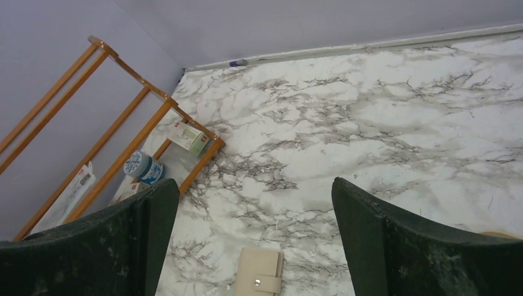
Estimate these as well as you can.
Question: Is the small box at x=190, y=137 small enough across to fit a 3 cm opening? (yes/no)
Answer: No

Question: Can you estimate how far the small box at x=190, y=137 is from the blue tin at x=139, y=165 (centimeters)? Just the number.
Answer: 13.5

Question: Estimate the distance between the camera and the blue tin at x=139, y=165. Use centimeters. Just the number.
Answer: 62.0

